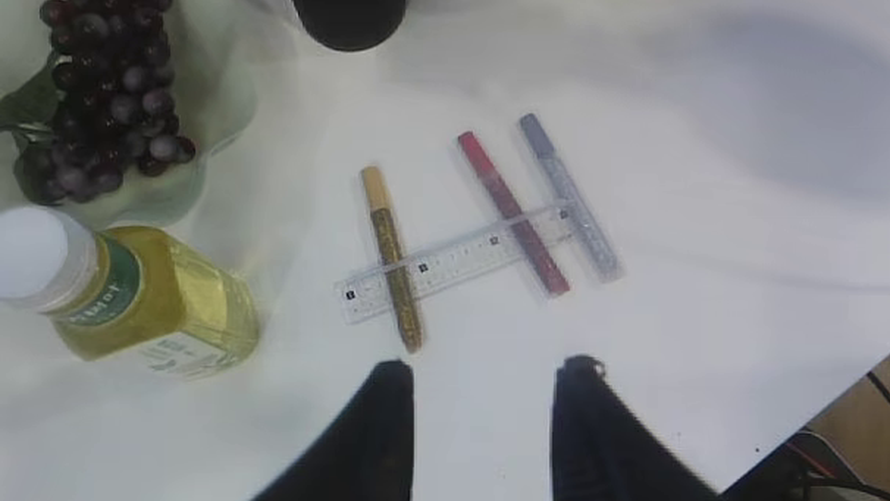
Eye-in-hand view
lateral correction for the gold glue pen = left
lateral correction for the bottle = left
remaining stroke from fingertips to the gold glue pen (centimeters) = 36.3
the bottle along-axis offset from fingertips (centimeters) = 18.8
